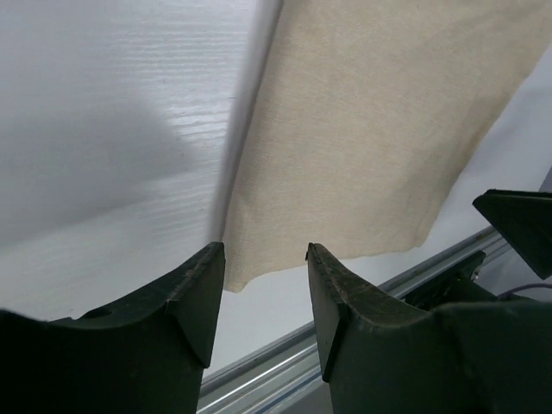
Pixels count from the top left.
Q1. How much farther into the scene does the point at (268,147) lie than the point at (121,21)? Answer in a sentence.
A1. Relative to the point at (121,21), the point at (268,147) is further back by 2.6 in.

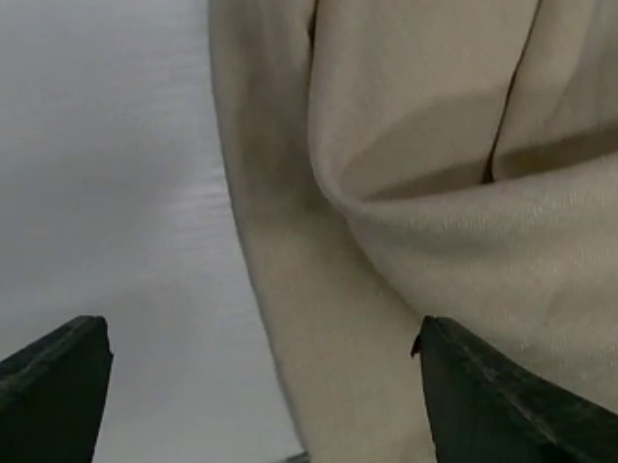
Q2. How much farther into the scene does the point at (398,421) lie than the point at (571,363)? Answer in a sentence.
A2. Relative to the point at (571,363), the point at (398,421) is further back by 1.9 in.

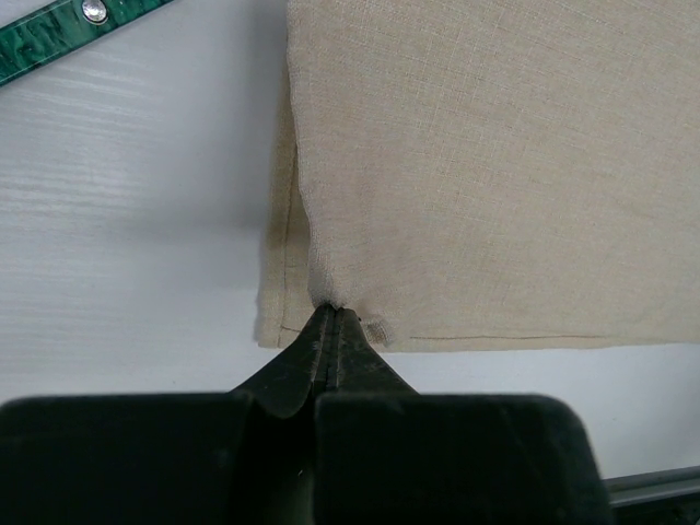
Q3. How much farther into the scene does the point at (44,305) lie than the point at (59,31)? Answer in a sentence.
A3. Relative to the point at (59,31), the point at (44,305) is further back by 1.6 in.

